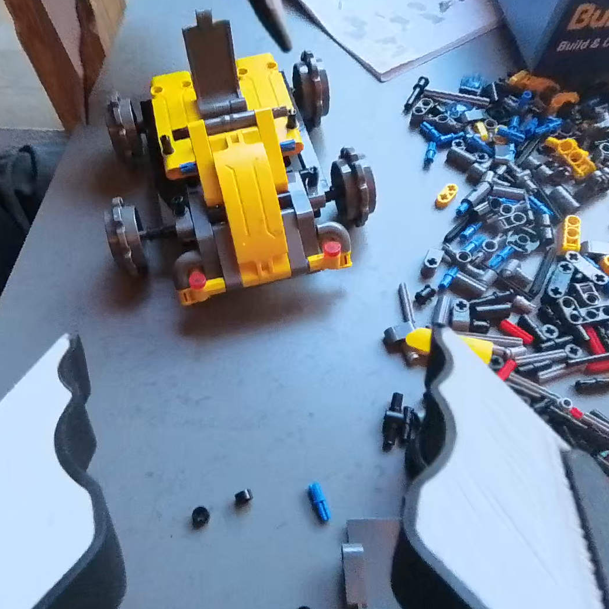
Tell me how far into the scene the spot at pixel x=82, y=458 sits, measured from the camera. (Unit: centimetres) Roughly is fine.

about 9 centimetres

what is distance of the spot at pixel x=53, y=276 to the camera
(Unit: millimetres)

about 254 millimetres

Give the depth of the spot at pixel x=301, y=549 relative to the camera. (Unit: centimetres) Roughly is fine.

about 18 centimetres

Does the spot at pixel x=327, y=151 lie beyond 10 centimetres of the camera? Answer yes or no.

yes

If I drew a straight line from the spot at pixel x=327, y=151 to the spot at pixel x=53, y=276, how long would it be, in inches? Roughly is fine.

about 7 inches

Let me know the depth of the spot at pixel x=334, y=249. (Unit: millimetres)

about 229 millimetres

